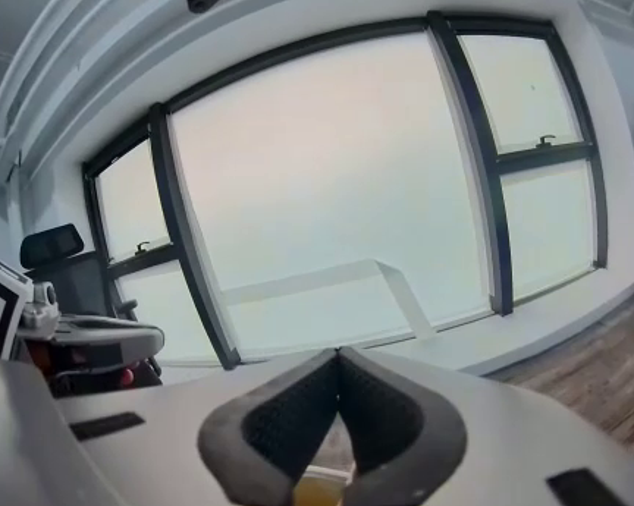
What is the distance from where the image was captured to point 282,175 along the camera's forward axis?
1095mm

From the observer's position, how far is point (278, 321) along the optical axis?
1261mm

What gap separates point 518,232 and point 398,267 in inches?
28.34

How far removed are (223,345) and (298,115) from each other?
138.2 centimetres

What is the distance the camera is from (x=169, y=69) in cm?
81.3

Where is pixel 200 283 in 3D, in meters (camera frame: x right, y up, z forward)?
(-0.680, -0.183, 1.226)

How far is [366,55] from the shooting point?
899 millimetres

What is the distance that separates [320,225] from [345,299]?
0.421 m

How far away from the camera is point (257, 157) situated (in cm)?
109.7

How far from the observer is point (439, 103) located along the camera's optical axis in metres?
0.892

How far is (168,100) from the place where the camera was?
3.487ft

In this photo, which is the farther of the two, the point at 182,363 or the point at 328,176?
the point at 182,363

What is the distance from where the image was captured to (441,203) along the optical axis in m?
0.995

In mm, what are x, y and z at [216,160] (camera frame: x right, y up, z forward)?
(-570, 509, 1136)

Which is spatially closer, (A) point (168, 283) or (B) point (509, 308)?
(B) point (509, 308)

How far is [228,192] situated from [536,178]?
5.666 feet

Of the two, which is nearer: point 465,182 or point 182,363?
point 465,182

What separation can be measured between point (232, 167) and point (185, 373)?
135.7cm

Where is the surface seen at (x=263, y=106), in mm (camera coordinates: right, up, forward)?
(-301, 779, 1039)

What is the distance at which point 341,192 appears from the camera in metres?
1.066

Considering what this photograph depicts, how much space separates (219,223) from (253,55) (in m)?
0.957
